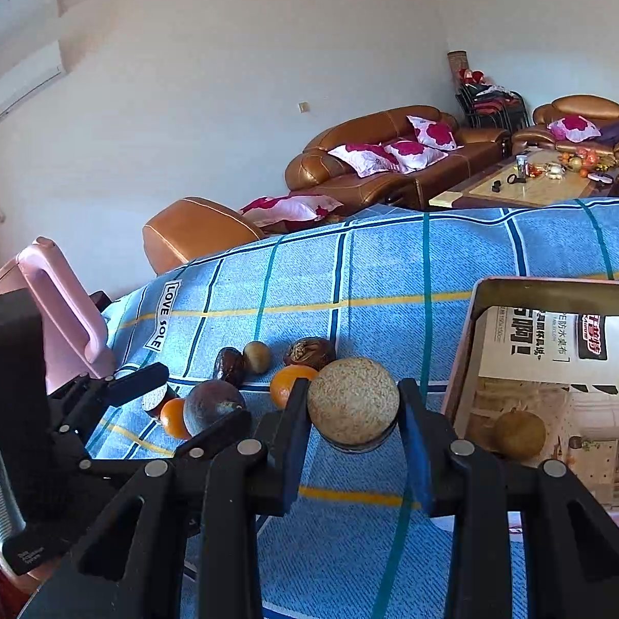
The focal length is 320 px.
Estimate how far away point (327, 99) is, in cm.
237.3
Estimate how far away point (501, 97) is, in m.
2.71
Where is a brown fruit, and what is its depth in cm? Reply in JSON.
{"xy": [519, 434], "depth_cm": 12.8}
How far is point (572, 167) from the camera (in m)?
1.30
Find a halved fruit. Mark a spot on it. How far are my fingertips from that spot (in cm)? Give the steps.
Where the fingertips would meet: pixel (354, 392), depth ≈ 12.9 cm
Halved fruit: pixel (352, 407), depth ≈ 10.1 cm
Forward = object depth − fingertip depth = 10.1 − 12.9 = -2.8 cm
Right of the fingertips ≈ -0.1 cm
Down from the fingertips ≈ -0.3 cm
Total distance = √(forward² + right² + down²) = √((-2.8)² + (-0.1)² + (-0.3)²) = 2.8 cm
